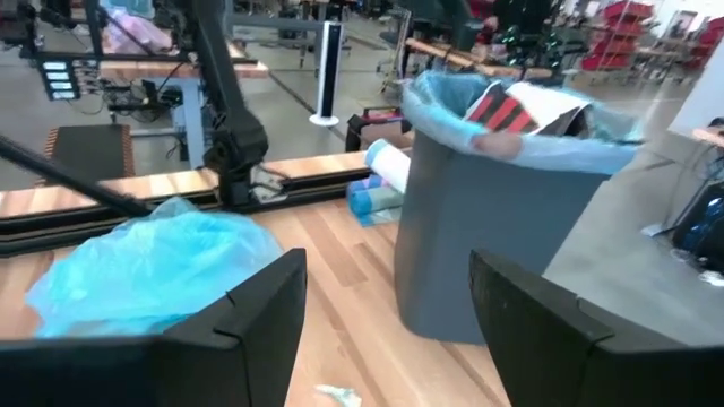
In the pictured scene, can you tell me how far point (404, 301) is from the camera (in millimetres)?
480

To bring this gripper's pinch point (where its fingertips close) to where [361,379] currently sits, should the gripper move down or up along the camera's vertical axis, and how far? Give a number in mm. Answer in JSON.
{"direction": "down", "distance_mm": 181}

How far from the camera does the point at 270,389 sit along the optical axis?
0.227 feet

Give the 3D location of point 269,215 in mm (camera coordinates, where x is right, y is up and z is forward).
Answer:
(-164, -25, 653)

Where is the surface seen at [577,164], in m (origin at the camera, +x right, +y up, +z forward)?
(0.176, 0.030, 0.295)

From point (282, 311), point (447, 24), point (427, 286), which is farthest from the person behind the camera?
point (447, 24)

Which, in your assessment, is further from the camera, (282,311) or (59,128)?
(59,128)

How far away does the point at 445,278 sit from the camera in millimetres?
417

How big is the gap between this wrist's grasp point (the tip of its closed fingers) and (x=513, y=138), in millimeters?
229

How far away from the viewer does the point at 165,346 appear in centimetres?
3.7

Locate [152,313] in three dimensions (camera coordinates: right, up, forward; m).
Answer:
(-0.224, -0.120, 0.387)

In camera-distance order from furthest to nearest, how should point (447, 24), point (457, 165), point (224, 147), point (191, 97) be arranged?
point (447, 24) > point (191, 97) > point (224, 147) > point (457, 165)

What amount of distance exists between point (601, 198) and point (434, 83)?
3.113 meters

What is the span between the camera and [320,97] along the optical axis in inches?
135.98

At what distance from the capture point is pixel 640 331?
6.1 cm

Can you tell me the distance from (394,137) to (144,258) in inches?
95.96

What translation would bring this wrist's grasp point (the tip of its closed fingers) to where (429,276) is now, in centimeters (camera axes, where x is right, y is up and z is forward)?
(6.8, -6.8, 31.4)

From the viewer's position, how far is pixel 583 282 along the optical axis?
6.743 ft

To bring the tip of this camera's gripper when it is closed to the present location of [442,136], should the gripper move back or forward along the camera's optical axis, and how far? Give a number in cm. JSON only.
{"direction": "forward", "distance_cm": 20.9}

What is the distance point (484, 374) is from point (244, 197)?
45.9cm

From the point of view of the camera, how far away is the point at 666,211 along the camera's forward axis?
114.24 inches

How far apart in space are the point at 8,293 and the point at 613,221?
3.204 m

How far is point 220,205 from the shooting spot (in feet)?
2.094

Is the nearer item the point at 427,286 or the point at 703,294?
the point at 427,286

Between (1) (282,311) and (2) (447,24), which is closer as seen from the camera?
(1) (282,311)

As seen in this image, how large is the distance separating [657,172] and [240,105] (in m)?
4.326

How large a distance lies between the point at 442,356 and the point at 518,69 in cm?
314.9
